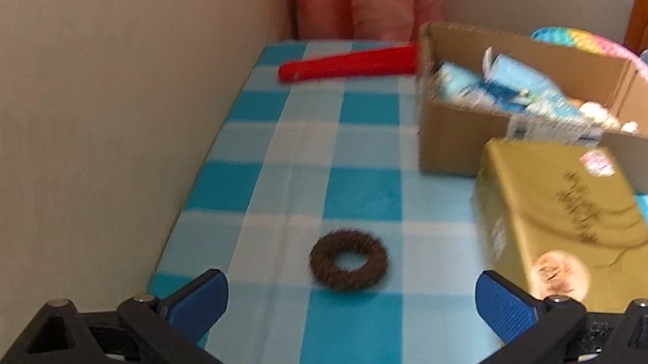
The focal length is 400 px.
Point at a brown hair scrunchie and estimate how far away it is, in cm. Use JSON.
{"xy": [334, 244], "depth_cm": 24.3}
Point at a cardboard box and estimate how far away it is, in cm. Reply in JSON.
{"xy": [455, 133], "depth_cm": 26.7}
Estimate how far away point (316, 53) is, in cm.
46.2
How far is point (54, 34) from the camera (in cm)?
13.4
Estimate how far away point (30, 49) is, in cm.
12.1
